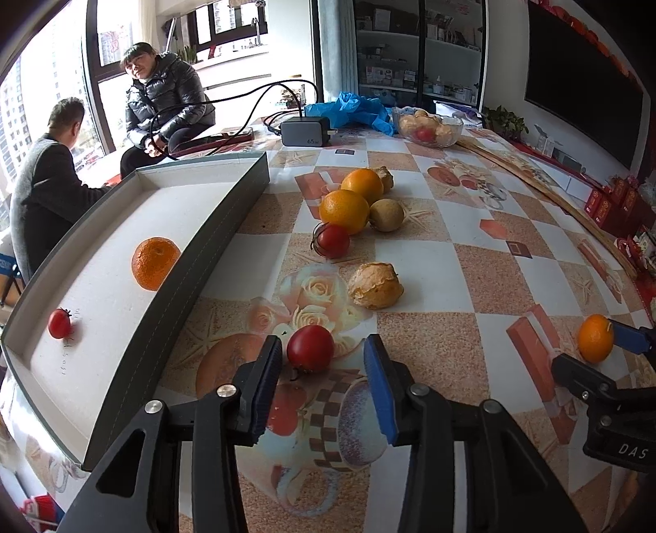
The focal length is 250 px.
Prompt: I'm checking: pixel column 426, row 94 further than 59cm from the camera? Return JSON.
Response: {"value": true}

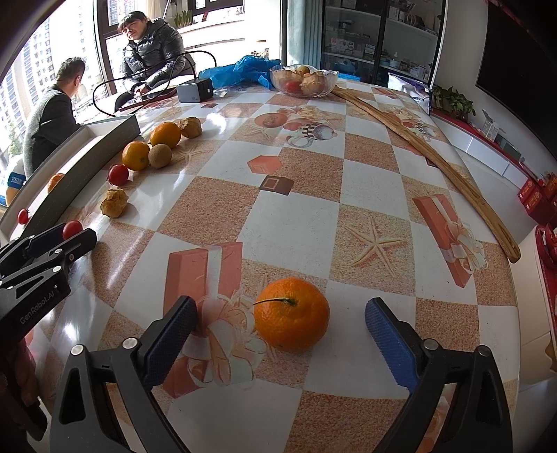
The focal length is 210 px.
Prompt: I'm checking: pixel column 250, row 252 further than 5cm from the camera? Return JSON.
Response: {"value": true}

